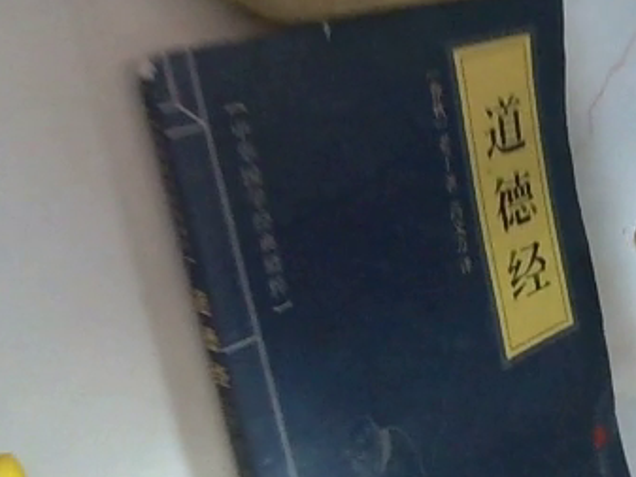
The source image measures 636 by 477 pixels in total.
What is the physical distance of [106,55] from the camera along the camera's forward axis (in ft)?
0.51

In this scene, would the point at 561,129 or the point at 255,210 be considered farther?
the point at 561,129

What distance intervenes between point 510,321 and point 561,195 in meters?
0.04

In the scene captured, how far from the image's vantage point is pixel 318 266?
7.10 inches

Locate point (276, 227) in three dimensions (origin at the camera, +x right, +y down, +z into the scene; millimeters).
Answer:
(-10, -3, 173)

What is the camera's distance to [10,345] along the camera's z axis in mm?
146

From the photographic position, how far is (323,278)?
0.18 meters

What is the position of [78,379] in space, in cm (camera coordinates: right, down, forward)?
(-4.9, 2.9, 15.5)

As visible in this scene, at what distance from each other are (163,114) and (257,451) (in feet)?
0.26

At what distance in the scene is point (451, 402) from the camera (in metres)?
0.21

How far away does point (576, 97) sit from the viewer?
0.837 feet

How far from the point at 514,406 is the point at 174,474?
10.7 centimetres

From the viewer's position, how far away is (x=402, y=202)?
7.65 inches

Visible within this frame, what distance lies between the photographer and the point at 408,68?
7.53 inches

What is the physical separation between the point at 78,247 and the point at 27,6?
0.05 m

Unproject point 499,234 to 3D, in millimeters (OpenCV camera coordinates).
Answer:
(53, -1, 216)

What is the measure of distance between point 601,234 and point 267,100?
15.5cm

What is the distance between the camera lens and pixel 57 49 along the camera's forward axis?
0.15m

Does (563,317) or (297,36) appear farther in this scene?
(563,317)
